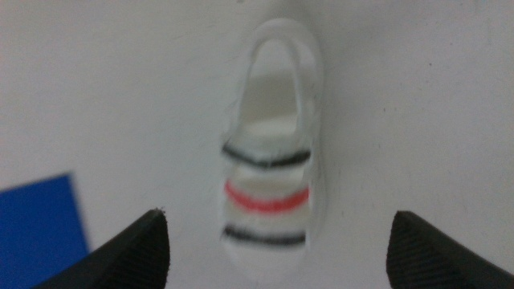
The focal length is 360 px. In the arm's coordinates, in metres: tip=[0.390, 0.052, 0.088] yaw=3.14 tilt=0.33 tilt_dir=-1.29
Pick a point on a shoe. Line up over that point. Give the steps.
Shoe: at (271, 160)
Going straight down, the gripper lands at: (279, 214)
Gap right in the picture ≈ -0.004 m
Gap up in the picture ≈ 0.023 m
Picture right, in the arm's axes = (cos(yaw), sin(yaw)) = (cos(3.14), sin(3.14)) = (-1.000, 0.002)
Picture up, in the arm's axes = (-sin(yaw), cos(yaw)) = (-0.002, -1.000)
Move = gap right · picture right + gap up · picture up = -0.004 · (-1.000, 0.002) + 0.023 · (-0.002, -1.000) = (0.004, -0.023) m
New position = tip + move = (0.390, 0.052) + (0.004, -0.023) = (0.394, 0.029) m
Distance to move = √(0.004² + (-0.023)²) = 0.023 m
Already lined up (within 0.02 m)? 0.023 ≥ 0.02, so no
